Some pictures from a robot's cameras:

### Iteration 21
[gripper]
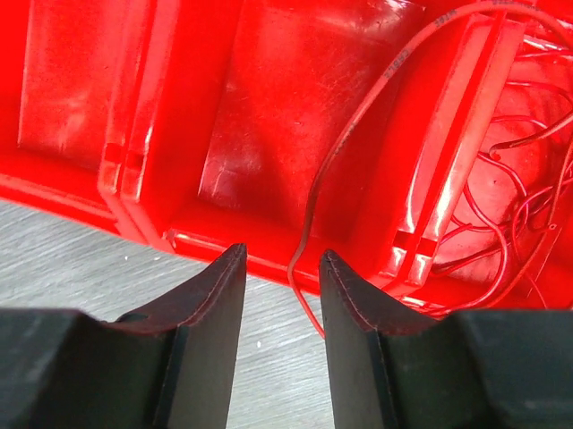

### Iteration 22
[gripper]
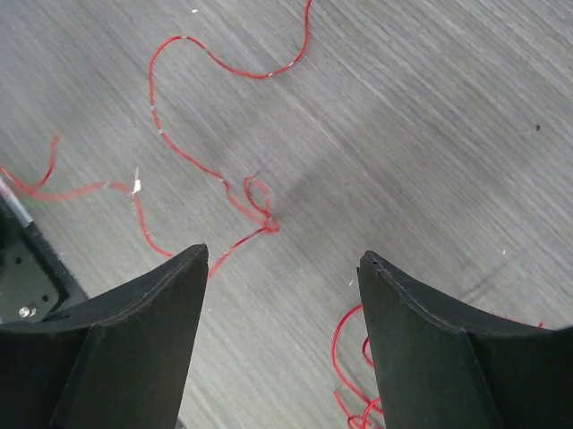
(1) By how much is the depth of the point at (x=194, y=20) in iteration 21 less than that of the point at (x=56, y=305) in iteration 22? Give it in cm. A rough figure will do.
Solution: 14 centimetres.
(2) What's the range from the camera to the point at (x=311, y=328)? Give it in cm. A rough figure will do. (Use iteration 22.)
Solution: 22 centimetres.
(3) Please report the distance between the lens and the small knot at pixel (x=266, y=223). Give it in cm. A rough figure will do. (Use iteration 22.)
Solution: 23 centimetres.
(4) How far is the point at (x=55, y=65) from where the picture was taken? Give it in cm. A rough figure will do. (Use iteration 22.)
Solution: 27 centimetres.
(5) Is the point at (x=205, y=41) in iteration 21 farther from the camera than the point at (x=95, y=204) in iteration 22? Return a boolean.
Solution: False
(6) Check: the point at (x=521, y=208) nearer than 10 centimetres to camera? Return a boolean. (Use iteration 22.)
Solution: False
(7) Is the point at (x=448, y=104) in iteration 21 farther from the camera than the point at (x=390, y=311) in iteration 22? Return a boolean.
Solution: True
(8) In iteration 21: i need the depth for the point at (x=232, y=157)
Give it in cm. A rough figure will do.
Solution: 21 centimetres.
